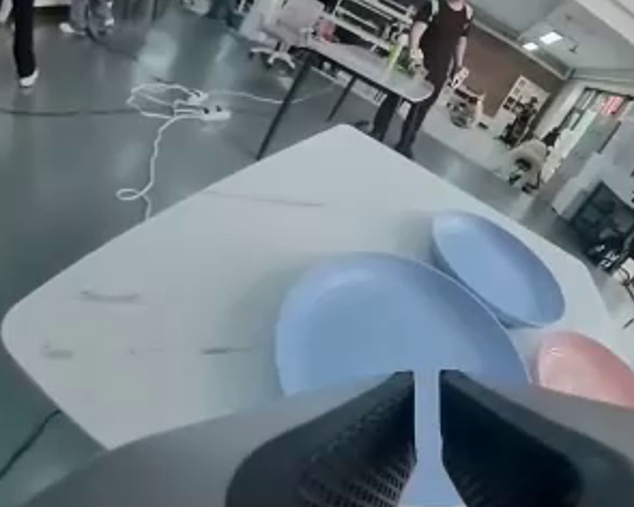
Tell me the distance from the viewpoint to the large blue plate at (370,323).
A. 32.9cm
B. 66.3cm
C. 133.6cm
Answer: A.
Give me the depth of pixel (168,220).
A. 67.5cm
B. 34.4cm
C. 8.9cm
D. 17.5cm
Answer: B.
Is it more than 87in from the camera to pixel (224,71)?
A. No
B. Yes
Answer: B.
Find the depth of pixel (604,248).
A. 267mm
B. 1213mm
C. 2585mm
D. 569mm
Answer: C.
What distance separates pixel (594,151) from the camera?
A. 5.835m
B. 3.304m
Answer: B.
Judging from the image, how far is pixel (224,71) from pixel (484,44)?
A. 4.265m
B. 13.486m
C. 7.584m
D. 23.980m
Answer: A.
